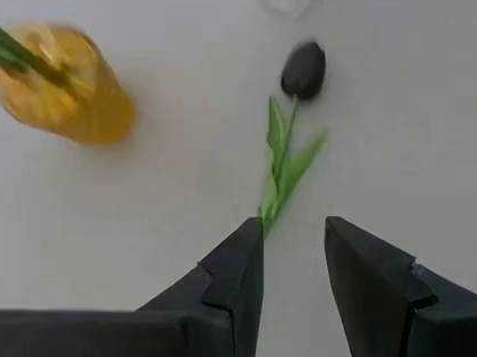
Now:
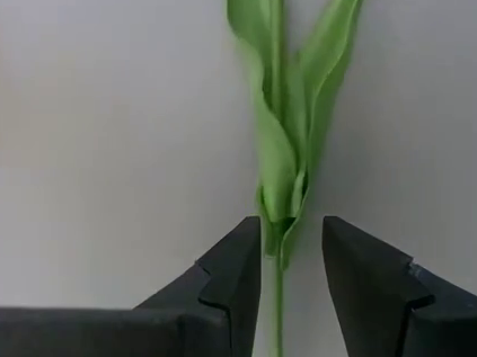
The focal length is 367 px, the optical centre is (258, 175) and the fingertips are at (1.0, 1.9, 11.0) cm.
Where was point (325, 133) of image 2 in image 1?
[290, 193]
